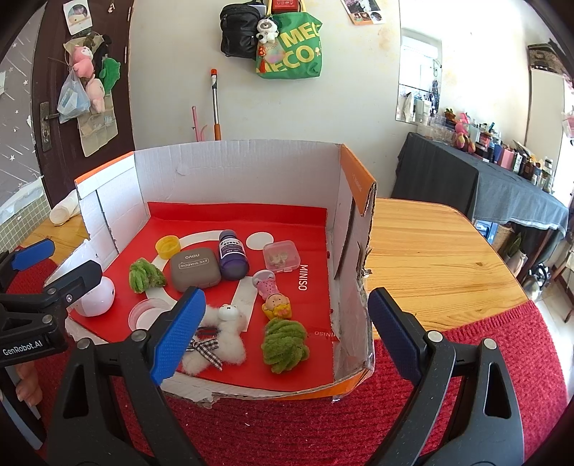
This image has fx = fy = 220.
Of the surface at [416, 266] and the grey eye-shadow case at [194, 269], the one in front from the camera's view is the grey eye-shadow case at [194, 269].
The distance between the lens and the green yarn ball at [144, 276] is 169 mm.
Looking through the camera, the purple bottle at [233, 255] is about 190 mm away.
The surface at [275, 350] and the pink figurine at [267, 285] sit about 59 mm from each other.
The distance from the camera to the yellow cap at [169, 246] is 218 mm.
